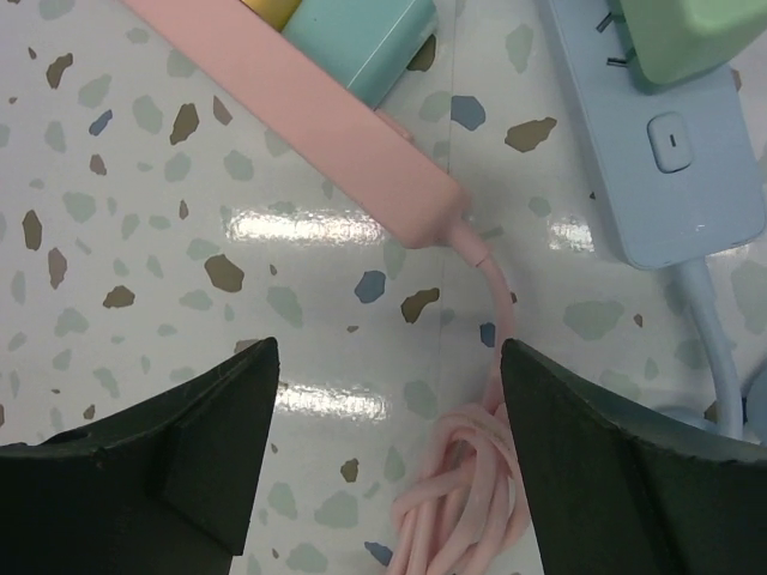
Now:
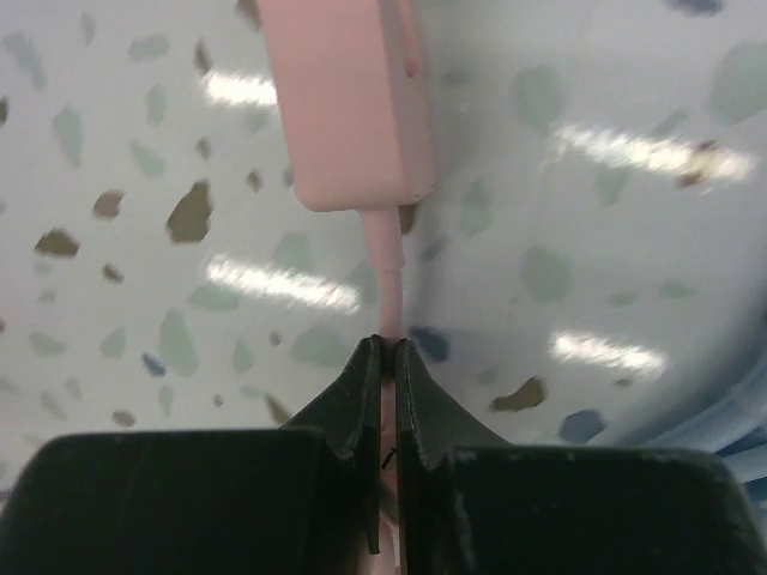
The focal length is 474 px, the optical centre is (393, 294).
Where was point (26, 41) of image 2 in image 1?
[109, 371]
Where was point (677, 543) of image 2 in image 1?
on the gripper
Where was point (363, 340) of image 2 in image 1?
on the gripper
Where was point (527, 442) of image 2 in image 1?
on the gripper
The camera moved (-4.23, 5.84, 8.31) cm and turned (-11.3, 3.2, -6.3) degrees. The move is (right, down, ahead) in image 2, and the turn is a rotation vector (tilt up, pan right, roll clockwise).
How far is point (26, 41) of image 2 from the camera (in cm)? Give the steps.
Same point in image 1: (109, 371)
Lens distortion: small
Corrected for the turn = (109, 371) rotated by (11.3, -3.2, 6.3) degrees = (72, 244)
Parallax in y = 244 - 41 = 203 px
Pixels from centre = 244 - 294 = -50 px
Depth = (focal length · move down - pixels from centre · move ahead) / parallax = (474 · 5.84 - (-50) · 8.31) / 203 = (2768.16 - (-415.5)) / 203 = 3183.66 / 203 = 15.7 cm
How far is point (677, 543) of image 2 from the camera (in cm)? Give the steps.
Same point in image 1: it moves with the camera, so can't triangulate
Depth by eye ≈ 3.0 cm
